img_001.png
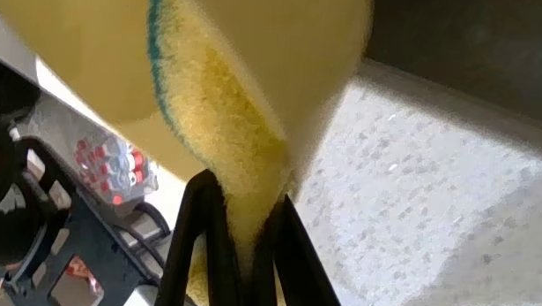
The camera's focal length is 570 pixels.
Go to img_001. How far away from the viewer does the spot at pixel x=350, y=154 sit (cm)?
24.8 cm

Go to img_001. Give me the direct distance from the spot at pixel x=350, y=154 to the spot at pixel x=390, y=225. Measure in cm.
3.4 cm

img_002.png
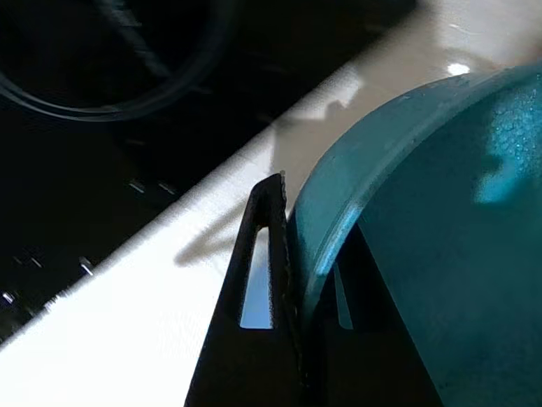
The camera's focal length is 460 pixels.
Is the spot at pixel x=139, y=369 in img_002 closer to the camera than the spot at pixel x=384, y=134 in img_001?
no

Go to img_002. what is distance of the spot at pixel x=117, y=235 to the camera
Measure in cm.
29.8 cm

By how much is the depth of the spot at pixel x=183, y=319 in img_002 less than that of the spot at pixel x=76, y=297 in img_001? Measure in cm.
20.2 cm

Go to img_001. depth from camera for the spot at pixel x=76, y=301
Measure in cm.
50.8 cm

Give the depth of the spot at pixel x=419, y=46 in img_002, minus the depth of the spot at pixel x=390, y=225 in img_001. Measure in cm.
8.6 cm

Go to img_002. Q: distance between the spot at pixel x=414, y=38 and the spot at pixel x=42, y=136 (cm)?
26.6 cm

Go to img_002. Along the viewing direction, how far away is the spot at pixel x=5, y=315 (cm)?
28.9 cm

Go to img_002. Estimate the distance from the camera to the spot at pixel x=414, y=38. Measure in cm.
33.1 cm

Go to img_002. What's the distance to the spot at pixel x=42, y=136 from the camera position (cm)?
29.2 cm

